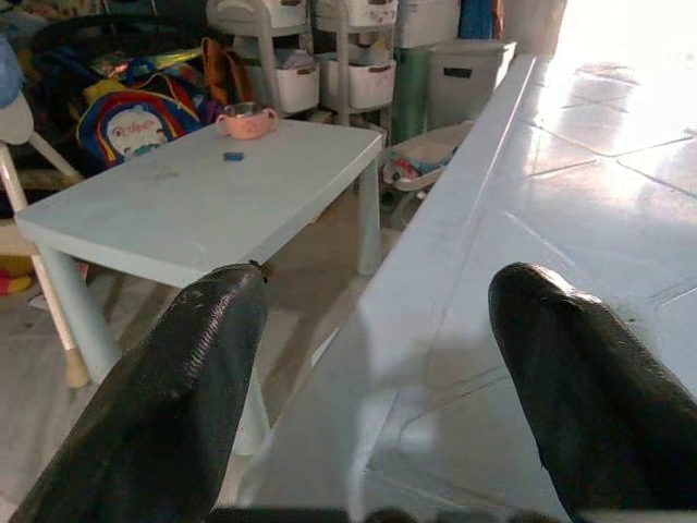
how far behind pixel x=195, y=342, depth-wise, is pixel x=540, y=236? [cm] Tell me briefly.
About 16.2 centimeters further away.
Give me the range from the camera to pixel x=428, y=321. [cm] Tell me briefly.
16.6 centimeters or so.
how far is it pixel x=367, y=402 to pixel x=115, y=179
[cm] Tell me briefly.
roughly 94.0 centimeters
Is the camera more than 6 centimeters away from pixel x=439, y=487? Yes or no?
yes
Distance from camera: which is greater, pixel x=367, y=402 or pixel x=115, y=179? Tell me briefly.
That would be pixel x=115, y=179.
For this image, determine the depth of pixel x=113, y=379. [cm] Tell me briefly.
It's about 6.3 centimeters away.
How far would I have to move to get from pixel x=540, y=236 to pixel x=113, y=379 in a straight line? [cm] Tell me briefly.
It's about 21.3 centimeters.
